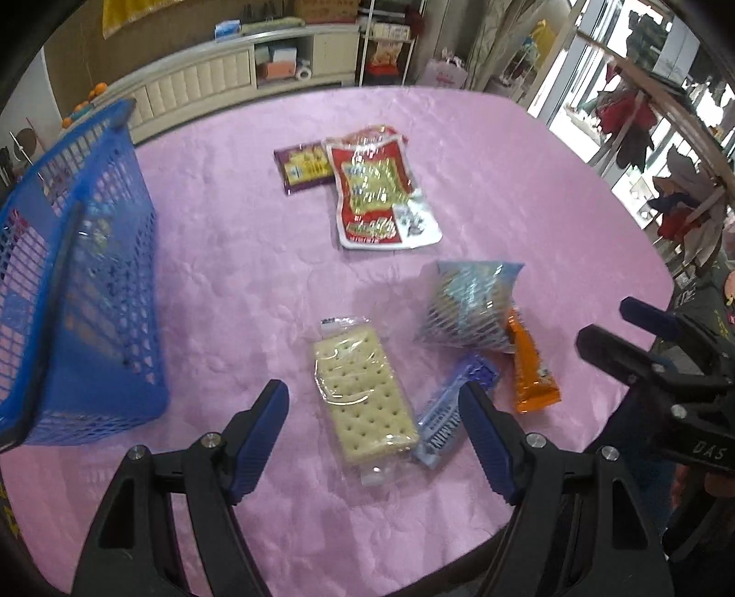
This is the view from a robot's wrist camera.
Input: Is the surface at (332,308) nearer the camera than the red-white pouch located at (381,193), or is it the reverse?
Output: The surface at (332,308).
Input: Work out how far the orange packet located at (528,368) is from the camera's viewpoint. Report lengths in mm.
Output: 164 mm.
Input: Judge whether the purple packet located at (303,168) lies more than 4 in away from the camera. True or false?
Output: True.
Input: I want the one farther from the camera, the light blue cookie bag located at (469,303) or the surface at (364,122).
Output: The surface at (364,122).
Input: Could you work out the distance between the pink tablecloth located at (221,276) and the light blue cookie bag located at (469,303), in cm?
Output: 17.8 cm.
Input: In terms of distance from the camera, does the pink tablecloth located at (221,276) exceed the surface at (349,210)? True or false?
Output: False.
